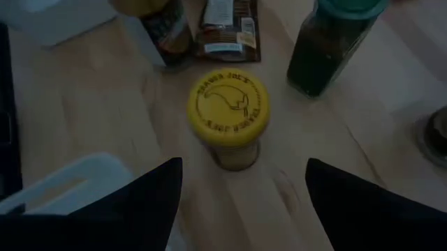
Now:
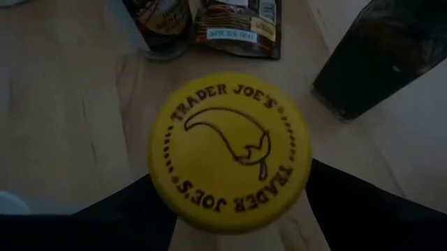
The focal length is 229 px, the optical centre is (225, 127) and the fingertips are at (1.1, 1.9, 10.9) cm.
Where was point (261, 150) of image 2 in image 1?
[244, 102]
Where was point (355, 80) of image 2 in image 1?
[309, 68]
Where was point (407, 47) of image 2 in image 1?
[330, 43]
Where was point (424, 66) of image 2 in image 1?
[343, 52]
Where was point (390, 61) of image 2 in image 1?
[324, 52]
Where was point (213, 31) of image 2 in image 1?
[209, 46]
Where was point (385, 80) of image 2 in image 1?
[324, 64]
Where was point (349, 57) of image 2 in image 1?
[302, 53]
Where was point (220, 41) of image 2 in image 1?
[215, 52]
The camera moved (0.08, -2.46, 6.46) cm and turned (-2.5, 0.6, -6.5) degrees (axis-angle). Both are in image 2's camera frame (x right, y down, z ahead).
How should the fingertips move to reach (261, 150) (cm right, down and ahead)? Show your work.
Same point in image 1: (244, 102)
Lens distortion: small
Corrected for the turn = (244, 102) rotated by (2.5, -0.6, 6.5) degrees = (245, 94)
Disparity in y = 94 - 150 = -56 px
Pixels from centre = 94 - 127 = -33 px
Depth = (focal length × move down - pixels from centre × move ahead) / disparity = (229 × (-2.46) - (-33) × 6.46) / (-56) = (-563.34 - (-213.18)) / (-56) = -350.16 / (-56) = 6.3 cm
Right of the camera = (x - centre x) × depth / focal length = (261 - 225) × 6.3 / 229 = 1.0 cm
Down from the camera = (y - centre y) × depth / focal length = (150 - 127) × 6.3 / 229 = 0.6 cm
From the fingertips = (right, down, depth) - fingertips = (1.0, 0.6, 6.3) - (1.1, 1.9, 10.9) = (-0.1, -1.3, -4.6) cm
Between the fingers? no
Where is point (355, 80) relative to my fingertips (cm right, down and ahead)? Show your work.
Same point in image 1: (309, 68)
Lens distortion: small
Corrected for the turn = (309, 68) rotated by (2.5, -0.6, 6.5) degrees = (314, 67)
Disparity in x = 314 - 355 = -41 px
Pixels from centre = 314 - 225 = 89 px
Depth = (focal length × move right - pixels from centre × move ahead) / disparity = (229 × 0.08 - 89 × 6.46) / (-41) = (18.32 - 574.94) / (-41) = -556.62 / (-41) = 13.6 cm
Right of the camera ≈ 7.9 cm
Down from the camera ≈ -2.8 cm
From the fingertips = (right, down, depth) - fingertips = (7.9, -2.8, 13.6) - (1.1, 1.9, 10.9) = (6.8, -4.7, 2.7) cm
Between the fingers? no
